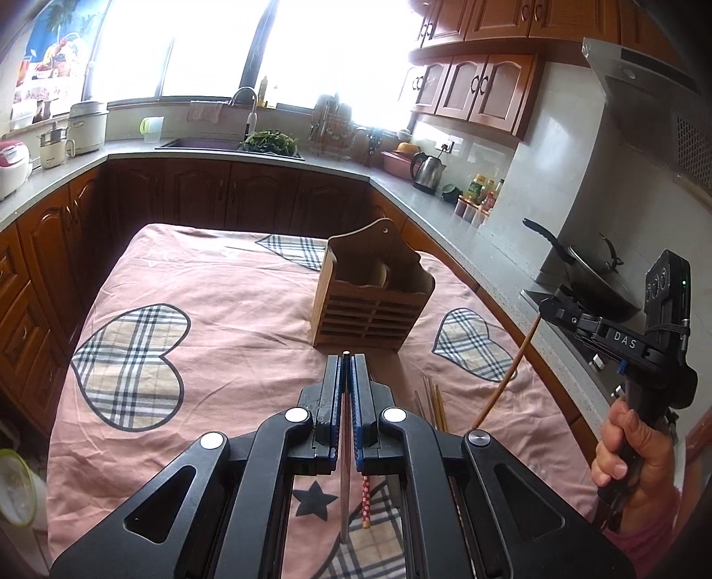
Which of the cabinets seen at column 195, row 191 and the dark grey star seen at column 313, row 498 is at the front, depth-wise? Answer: The dark grey star is in front.
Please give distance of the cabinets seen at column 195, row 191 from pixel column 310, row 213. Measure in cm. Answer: I get 61.7 centimeters.
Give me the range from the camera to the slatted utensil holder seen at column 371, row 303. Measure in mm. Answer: Somewhere near 360 millimeters.
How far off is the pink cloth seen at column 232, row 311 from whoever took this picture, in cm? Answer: Its depth is about 39.5 centimeters.
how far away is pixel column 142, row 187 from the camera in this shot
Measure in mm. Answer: Depth: 1033 millimeters.
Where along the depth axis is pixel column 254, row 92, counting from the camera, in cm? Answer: Estimated at 124.6 centimeters.
